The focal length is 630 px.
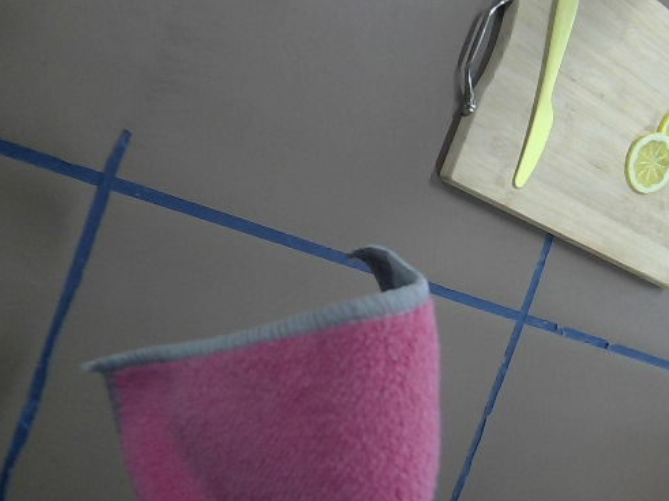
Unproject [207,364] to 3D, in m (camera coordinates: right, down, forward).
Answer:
(-0.036, 0.032, 0.180)

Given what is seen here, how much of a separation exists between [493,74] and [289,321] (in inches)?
17.14

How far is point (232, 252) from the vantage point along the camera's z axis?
486 millimetres

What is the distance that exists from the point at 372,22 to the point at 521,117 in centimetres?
15.7

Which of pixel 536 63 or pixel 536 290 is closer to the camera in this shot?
pixel 536 63

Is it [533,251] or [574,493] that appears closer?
[533,251]

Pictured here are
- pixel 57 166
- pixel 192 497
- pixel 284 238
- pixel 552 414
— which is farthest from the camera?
pixel 552 414

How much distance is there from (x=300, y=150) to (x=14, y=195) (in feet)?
0.67

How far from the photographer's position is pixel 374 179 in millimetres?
525

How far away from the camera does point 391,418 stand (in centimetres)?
15.0

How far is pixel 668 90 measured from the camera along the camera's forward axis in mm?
625

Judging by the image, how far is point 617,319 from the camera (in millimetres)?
672

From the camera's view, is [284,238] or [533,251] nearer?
[284,238]

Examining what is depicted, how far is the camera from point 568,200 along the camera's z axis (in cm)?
59.6

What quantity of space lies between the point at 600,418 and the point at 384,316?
0.62 meters

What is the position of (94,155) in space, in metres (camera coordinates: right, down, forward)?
(-0.164, -0.065, 0.434)

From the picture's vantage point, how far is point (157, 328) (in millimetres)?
471

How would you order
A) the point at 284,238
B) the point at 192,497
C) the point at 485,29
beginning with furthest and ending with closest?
the point at 485,29, the point at 284,238, the point at 192,497

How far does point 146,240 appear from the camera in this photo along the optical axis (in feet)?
1.50

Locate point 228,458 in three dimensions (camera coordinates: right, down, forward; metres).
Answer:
(-0.029, 0.056, 0.170)

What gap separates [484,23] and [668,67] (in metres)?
0.22

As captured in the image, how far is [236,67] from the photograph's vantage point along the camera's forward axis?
0.46m

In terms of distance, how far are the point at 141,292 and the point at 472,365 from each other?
31.5cm
